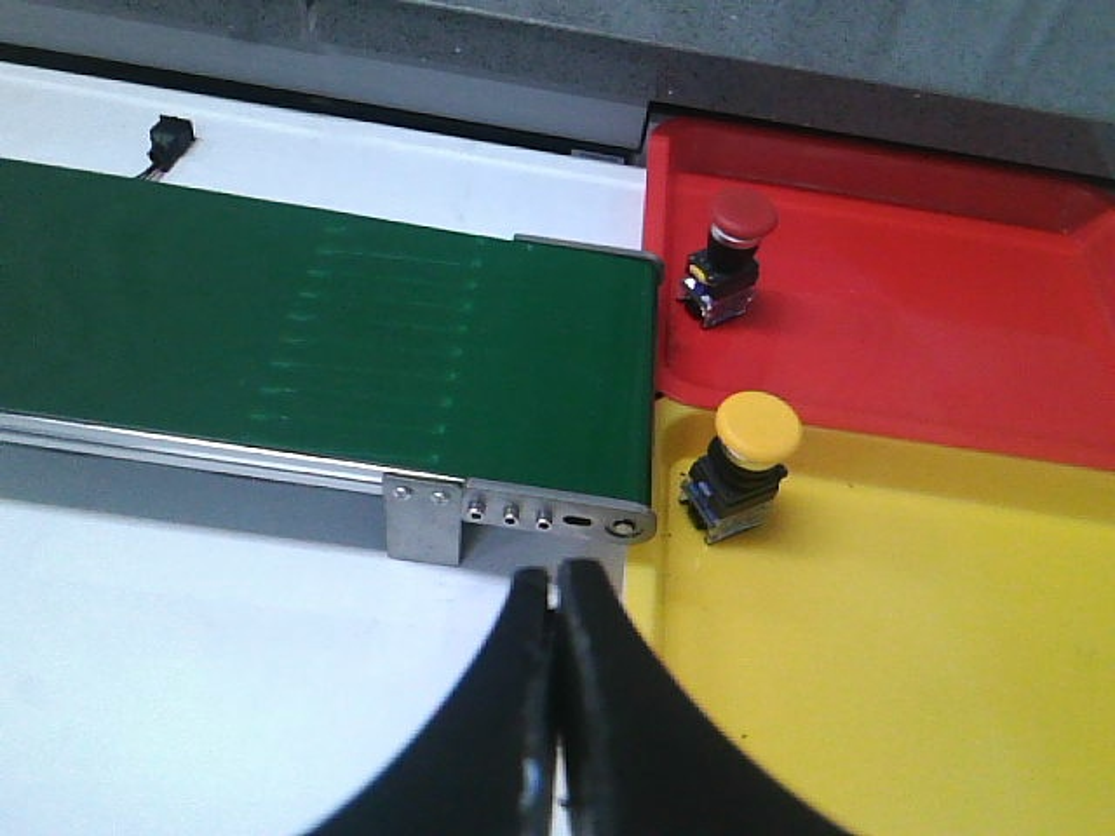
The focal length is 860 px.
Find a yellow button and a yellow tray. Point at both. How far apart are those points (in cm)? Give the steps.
Yellow button: pixel (756, 422), depth ≈ 37.4 cm
Yellow tray: pixel (899, 643), depth ≈ 39.7 cm
Offset in the image plane ≈ 12.4 cm
Depth offset = 39.7 − 37.4 = 2.3 cm
Total distance = √(offset in the image plane² + depth offset²) = √(12.4² + 2.3²) = 12.6 cm
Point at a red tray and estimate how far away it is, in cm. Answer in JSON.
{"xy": [934, 303], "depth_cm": 54.5}
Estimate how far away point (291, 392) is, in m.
0.366
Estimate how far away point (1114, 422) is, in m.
0.496
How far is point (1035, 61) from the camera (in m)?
0.568
